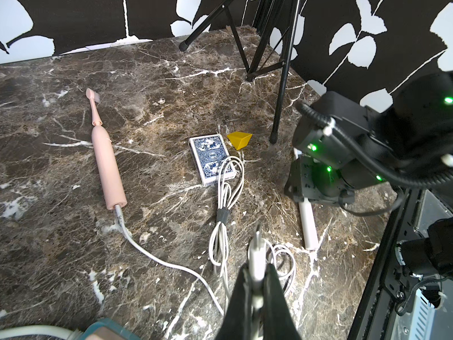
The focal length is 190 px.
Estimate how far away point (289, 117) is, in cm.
53.0
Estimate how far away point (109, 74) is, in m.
0.390
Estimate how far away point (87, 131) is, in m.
0.323
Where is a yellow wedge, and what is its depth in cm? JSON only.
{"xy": [239, 140], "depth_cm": 39.6}
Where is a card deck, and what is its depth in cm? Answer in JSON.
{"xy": [212, 158], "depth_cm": 36.1}
